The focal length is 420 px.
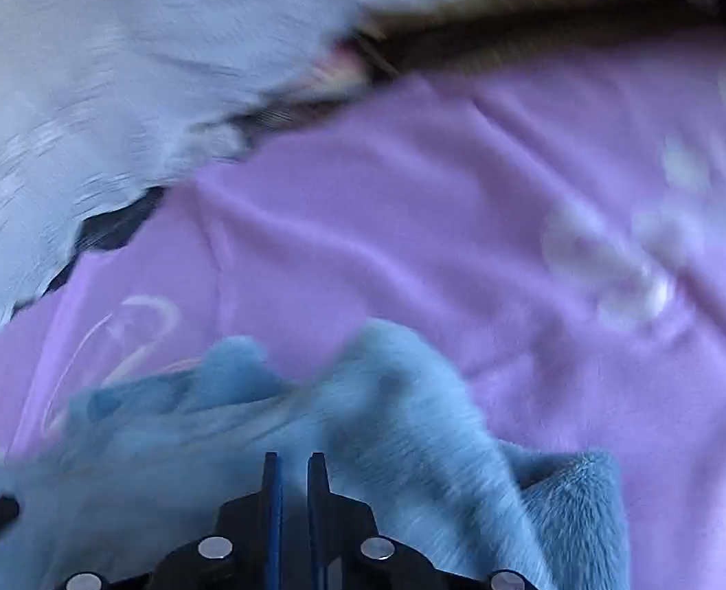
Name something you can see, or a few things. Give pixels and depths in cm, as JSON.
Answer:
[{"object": "lilac blanket", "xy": [496, 201], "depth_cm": 22.6}, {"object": "blue garment", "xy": [427, 441], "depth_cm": 10.8}]

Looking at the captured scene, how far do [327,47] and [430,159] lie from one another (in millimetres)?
226

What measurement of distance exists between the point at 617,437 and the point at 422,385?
0.245 feet

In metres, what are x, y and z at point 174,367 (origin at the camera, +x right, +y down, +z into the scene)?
(-0.123, 0.046, 0.257)

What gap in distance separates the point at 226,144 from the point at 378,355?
0.416m

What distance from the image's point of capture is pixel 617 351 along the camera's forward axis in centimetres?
14.5

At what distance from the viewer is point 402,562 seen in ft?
0.229

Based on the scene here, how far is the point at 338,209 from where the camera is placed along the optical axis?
0.278 m

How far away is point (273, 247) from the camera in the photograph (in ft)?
0.921

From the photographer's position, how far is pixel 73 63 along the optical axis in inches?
14.48

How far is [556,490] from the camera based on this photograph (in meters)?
0.097

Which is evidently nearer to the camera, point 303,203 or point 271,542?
point 271,542

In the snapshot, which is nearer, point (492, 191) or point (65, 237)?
point (492, 191)

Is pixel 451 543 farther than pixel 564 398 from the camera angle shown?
No

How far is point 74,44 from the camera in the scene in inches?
13.90

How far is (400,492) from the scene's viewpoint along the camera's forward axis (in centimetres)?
10.3

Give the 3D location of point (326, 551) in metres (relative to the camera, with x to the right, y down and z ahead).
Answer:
(-0.006, 0.051, 0.074)

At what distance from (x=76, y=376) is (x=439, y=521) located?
34.2 centimetres
